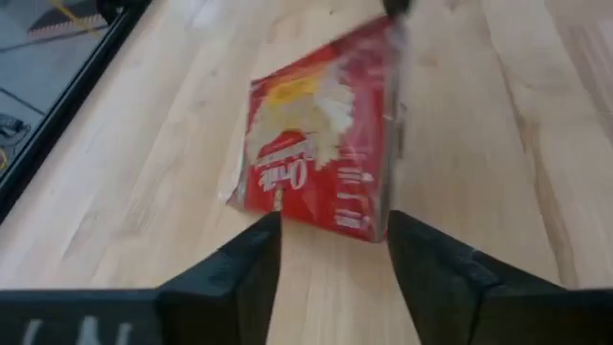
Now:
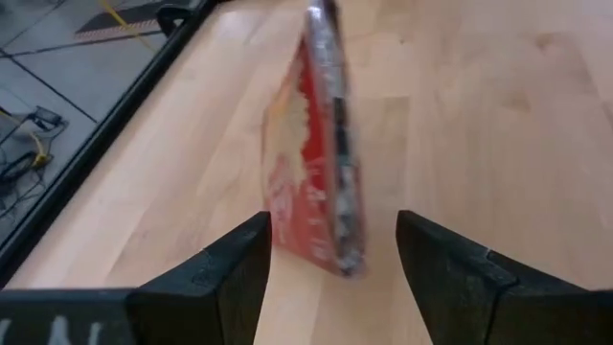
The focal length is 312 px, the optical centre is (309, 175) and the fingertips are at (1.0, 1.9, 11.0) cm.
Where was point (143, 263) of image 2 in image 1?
[95, 241]
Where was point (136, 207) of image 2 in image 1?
[87, 192]
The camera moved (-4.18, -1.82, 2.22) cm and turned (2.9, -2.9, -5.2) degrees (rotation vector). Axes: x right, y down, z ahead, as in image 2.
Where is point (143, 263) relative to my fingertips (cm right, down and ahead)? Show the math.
Same point in image 1: (95, 241)
Lens distortion: small
Without the rotation = (95, 241) rotated by (-2.9, 2.9, 5.2) degrees = (110, 237)
Shift in x = 110 − 143 = -33 px
Pixels from centre = 110 − 309 = -199 px
Depth = (focal length × move right − pixels from centre × move ahead) / shift = (312 × (-4.18) − (-199) × 2.22) / (-33) = (-1304.16 − (-441.78)) / (-33) = -862.38 / (-33) = 26.1 cm
Right of the camera ≈ -14.1 cm
Down from the camera ≈ 7.4 cm
From the fingertips = (right, down, depth) − fingertips = (-14.1, 7.4, 26.1) − (1.0, 1.9, 11.0) = (-15.1, 5.5, 15.1) cm
Between the fingers? no
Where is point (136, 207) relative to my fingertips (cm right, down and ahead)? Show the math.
Same point in image 1: (87, 192)
Lens distortion: small
Without the rotation = (87, 192) rotated by (-2.9, 2.9, 5.2) degrees = (108, 188)
Shift in x = 108 − 136 = -28 px
Pixels from centre = 108 − 309 = -201 px
Depth = (focal length × move right − pixels from centre × move ahead) / shift = (312 × (-4.18) − (-201) × 2.22) / (-28) = (-1304.16 − (-446.22)) / (-28) = -857.94 / (-28) = 30.6 cm
Right of the camera ≈ -17.2 cm
Down from the camera ≈ 3.1 cm
From the fingertips = (right, down, depth) − fingertips = (-17.2, 3.1, 30.6) − (1.0, 1.9, 11.0) = (-18.2, 1.2, 19.6) cm
Between the fingers? no
